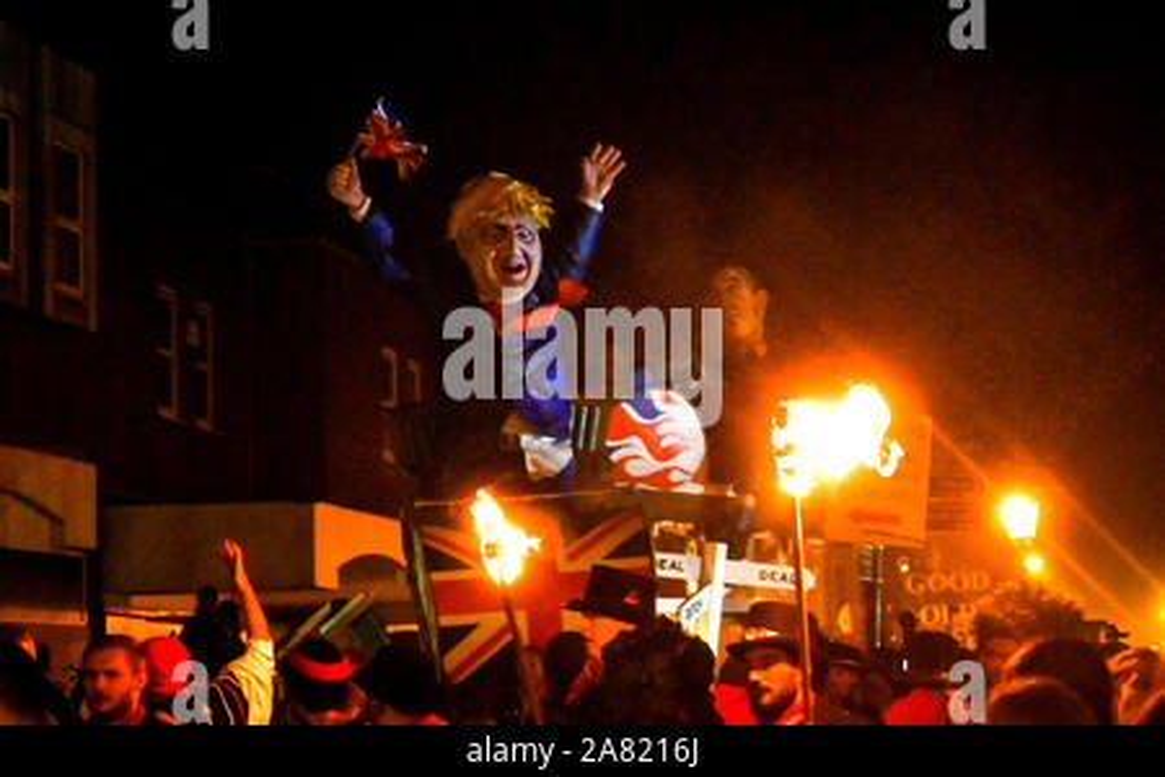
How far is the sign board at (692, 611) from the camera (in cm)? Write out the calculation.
Edges: (708, 585), (682, 627)
Physical size: about 29.1 cm
Apparent size = sqrt((708 - 682)^2 + (627 - 585)^2) = 49 px
Focal length: about 2270 px
Distance = focal length * physical size / apparent size = 2270 * 29.1 / 49 = 1348.1 cm
